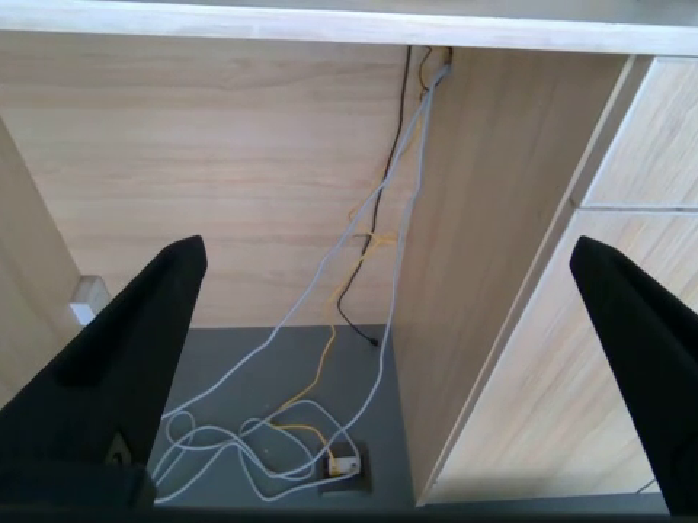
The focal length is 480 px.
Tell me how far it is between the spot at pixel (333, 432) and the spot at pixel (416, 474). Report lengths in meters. 0.216 m
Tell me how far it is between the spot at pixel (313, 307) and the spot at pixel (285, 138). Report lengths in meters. 0.485 m
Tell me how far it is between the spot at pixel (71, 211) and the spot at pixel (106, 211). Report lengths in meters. 0.070 m
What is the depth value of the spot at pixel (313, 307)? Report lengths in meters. 1.257 m
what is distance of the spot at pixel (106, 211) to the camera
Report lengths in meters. 1.021 m
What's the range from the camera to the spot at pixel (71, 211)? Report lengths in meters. 1.017 m
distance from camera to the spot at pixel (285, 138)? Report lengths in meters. 0.921 m
